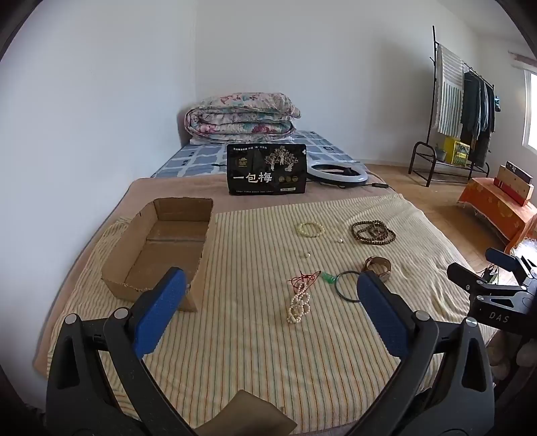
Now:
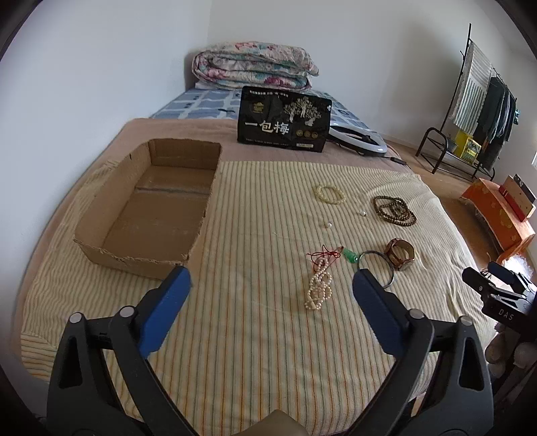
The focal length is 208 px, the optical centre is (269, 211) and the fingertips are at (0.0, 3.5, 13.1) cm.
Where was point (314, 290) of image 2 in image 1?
[294, 307]
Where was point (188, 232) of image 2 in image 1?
[191, 271]
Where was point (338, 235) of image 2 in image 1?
[316, 262]
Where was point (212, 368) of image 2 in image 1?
[213, 372]
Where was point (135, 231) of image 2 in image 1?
[149, 273]
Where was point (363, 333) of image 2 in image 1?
[342, 338]
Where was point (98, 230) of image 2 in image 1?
[120, 273]
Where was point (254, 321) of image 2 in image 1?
[245, 334]
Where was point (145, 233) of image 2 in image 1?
[157, 274]
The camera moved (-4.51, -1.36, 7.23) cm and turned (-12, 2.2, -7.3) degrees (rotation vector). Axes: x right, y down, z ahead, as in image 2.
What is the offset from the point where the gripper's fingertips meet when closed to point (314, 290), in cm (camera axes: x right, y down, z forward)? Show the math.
Same point in image 1: (294, 307)
Lens distortion: too large to triangulate
Depth ~ 24.8 cm
Right of the camera ~ 5.8 cm
Down from the camera ~ 10.1 cm
From the fingertips = (right, down, depth) - fingertips = (5.8, 10.1, 24.8) - (0.0, 3.5, 13.1) = (5.8, 6.6, 11.7) cm
Between the fingers? no
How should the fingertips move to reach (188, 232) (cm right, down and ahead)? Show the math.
Same point in image 1: (191, 271)
Lens distortion: too large to triangulate
Depth ~ 28.2 cm
Right of the camera ~ -11.7 cm
Down from the camera ~ 3.0 cm
From the fingertips = (right, down, depth) - fingertips = (-11.7, 3.0, 28.2) - (0.0, 3.5, 13.1) = (-11.7, -0.5, 15.1) cm
Between the fingers? no
